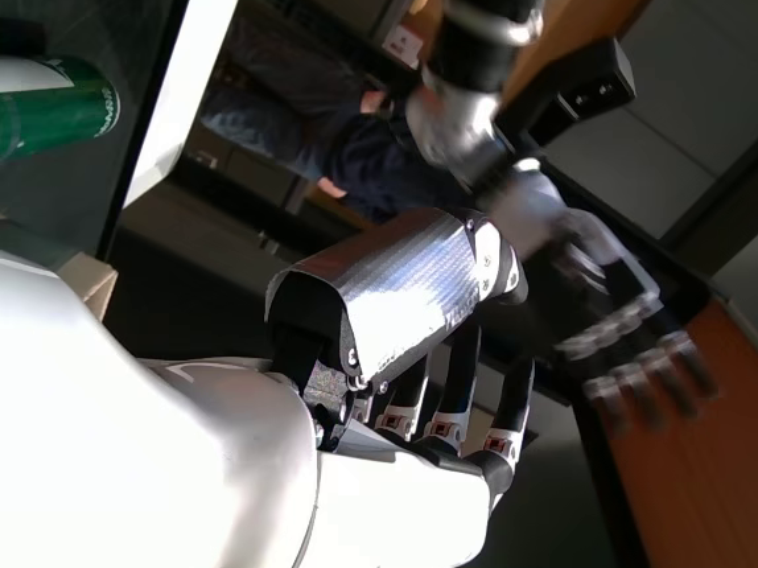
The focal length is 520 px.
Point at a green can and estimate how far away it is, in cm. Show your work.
Location: (57, 107)
Edge pixels: (60, 58), (60, 144)
Size in pixels = 144 − 58 = 86 px
Real size ≈ 4.9 cm
Depth = focal length × real size / size in pixels = 520 × 4.9 / 86 = 29.6 cm
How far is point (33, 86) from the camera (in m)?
0.27
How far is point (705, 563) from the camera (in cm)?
57.5
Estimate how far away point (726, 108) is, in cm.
214.3
